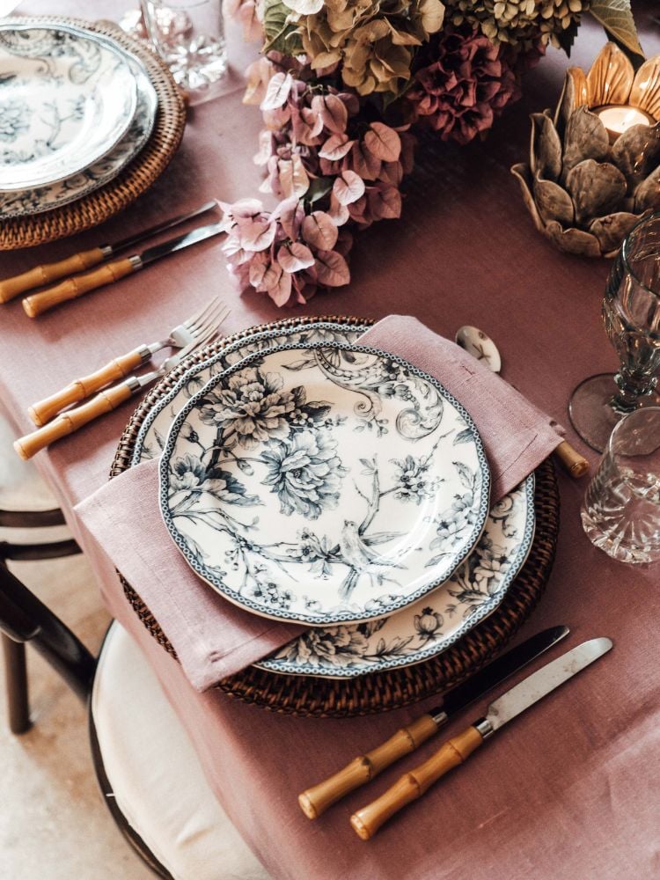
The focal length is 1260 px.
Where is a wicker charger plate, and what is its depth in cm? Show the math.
Location: (395, 678)
Endpoints: (110, 474), (497, 650)
Size in the image = sqrt((497 - 110)**2 + (650 - 474)**2) = 425 px
Actual size ~ 27.8 cm
Distance = focal length * actual size / size in the image = 1260 * 27.8 / 425 = 82.4 cm
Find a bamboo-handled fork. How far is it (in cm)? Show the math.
Location: (109, 397)
Endpoints: (18, 453), (227, 314)
Size in the image = sqrt((227 - 18)**2 + (453 - 314)**2) = 251 px
Actual size ~ 19.3 cm
Distance = focal length * actual size / size in the image = 1260 * 19.3 / 251 = 96.9 cm
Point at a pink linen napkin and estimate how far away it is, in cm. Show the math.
Location: (248, 633)
Endpoints: (143, 597), (509, 386)
Size in the image = sqrt((509 - 143)**2 + (597 - 386)**2) = 422 px
Actual size ~ 29.0 cm
Distance = focal length * actual size / size in the image = 1260 * 29.0 / 422 = 86.6 cm
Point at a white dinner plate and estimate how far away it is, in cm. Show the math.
Location: (406, 622)
Endpoints: (194, 365), (458, 636)
Size in the image = sqrt((458 - 194)**2 + (636 - 365)**2) = 378 px
Actual size ~ 24.9 cm
Distance = focal length * actual size / size in the image = 1260 * 24.9 / 378 = 83.0 cm
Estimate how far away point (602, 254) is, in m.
1.059
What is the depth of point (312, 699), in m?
0.813
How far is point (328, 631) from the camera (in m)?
0.823
